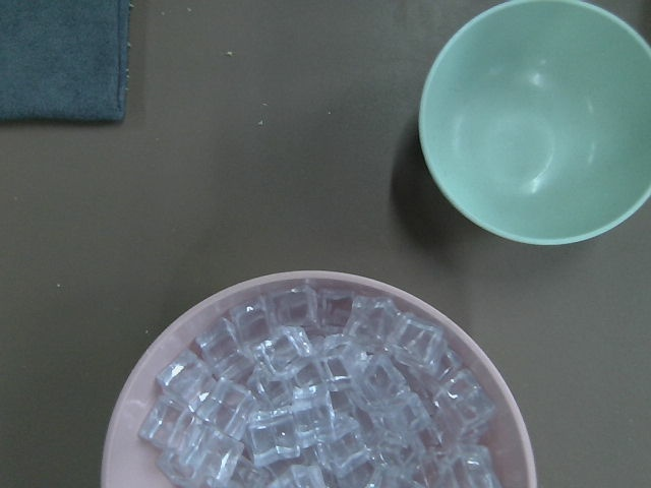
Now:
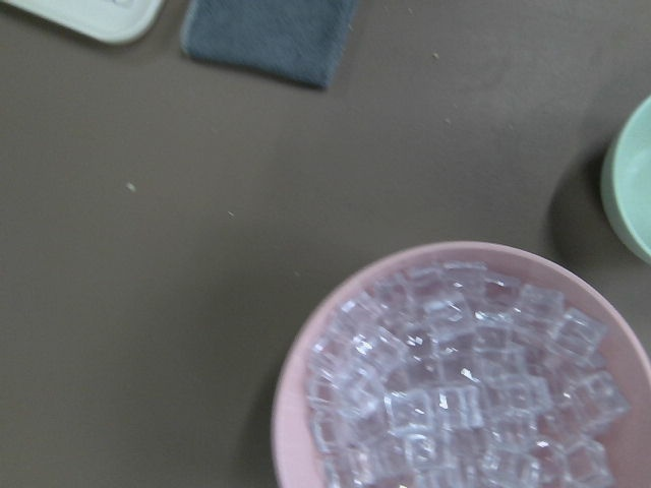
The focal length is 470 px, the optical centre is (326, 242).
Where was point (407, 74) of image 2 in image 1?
[205, 82]
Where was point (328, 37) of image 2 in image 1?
[103, 63]
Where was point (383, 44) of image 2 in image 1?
[171, 55]
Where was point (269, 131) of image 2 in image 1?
[71, 184]
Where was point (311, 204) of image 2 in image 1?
[139, 253]
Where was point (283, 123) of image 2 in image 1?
[84, 171]
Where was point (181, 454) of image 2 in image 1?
out of view
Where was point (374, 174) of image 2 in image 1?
[198, 202]
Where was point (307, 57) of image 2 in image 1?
[87, 92]
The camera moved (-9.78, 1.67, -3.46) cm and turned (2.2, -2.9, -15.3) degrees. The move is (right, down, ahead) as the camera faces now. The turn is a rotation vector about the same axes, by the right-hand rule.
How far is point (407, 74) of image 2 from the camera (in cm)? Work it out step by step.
In image 1: (205, 82)
Lens distortion: small
Without the rotation = (205, 82) rotated by (-2.2, 2.9, 15.3) degrees = (274, 81)
Parallax in x = 274 - 407 = -133 px
Pixels from centre = 274 - 326 = -52 px
Depth = (focal length · move right - pixels from centre · move ahead) / parallax = (470 · (-9.78) - (-52) · (-3.46)) / (-133) = (-4596.6 - 179.92) / (-133) = -4776.52 / (-133) = 35.9 cm
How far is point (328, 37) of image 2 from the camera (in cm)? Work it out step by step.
In image 1: (103, 63)
Lens distortion: small
Without the rotation = (103, 63) rotated by (-2.2, 2.9, 15.3) degrees = (185, 39)
Parallax in x = 185 - 328 = -143 px
Pixels from centre = 185 - 326 = -141 px
Depth = (focal length · move right - pixels from centre · move ahead) / parallax = (470 · (-9.78) - (-141) · (-3.46)) / (-143) = (-4596.6 - 487.86) / (-143) = -5084.46 / (-143) = 35.6 cm
